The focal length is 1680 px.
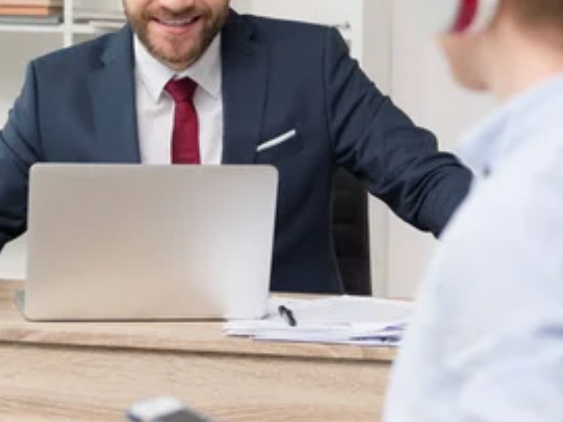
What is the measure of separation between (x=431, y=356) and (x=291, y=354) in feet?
3.60

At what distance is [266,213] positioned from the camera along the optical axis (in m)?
2.21

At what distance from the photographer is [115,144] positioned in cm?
276

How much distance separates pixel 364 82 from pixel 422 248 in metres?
1.72

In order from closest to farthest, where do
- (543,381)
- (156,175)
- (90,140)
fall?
(543,381), (156,175), (90,140)

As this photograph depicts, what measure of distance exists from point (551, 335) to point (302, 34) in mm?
2008

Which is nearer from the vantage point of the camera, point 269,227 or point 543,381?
point 543,381

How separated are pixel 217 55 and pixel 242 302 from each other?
2.29 ft

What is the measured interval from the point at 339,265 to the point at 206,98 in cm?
43

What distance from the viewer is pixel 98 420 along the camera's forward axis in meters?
2.17

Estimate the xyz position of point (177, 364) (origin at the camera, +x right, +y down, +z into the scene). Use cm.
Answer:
(-13, 20, 213)

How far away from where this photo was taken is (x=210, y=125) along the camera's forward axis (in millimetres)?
2820

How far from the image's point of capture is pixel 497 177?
1.01 metres

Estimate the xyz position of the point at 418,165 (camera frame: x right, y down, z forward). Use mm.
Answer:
(227, -76, 2775)

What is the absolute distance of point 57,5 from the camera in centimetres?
442

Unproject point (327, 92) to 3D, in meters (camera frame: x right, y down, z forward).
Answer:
(0.08, -0.20, 2.87)

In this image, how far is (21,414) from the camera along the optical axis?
7.16 feet

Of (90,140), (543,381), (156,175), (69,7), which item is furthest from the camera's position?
(69,7)

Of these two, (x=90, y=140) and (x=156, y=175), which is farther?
(x=90, y=140)

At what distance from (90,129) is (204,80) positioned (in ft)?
0.69

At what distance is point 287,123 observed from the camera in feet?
9.26

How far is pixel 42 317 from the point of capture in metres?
2.22

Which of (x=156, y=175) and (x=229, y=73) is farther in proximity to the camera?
(x=229, y=73)
